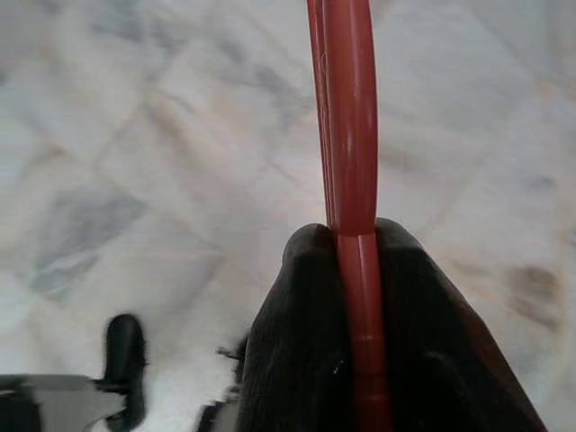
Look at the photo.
What's the camera's distance to the surface at (363, 253)? Use a full sentence. -> The range from the camera to the surface at (363, 253) is 0.072m.
What's the camera's distance to the surface at (119, 76)? Use a full sentence. -> The range from the camera to the surface at (119, 76) is 0.789m.
What's the camera's distance to the surface at (89, 292)? Use a full sentence. -> The range from the camera to the surface at (89, 292) is 0.661m.
What's the camera's distance to the surface at (215, 95)? Use a full sentence. -> The range from the camera to the surface at (215, 95) is 0.721m.
What's the camera's distance to the surface at (121, 201)? Use a full sentence. -> The range from the camera to the surface at (121, 201) is 0.690m.
What's the camera's distance to the surface at (62, 227)? Use a full sentence. -> The range from the camera to the surface at (62, 227) is 0.689m.
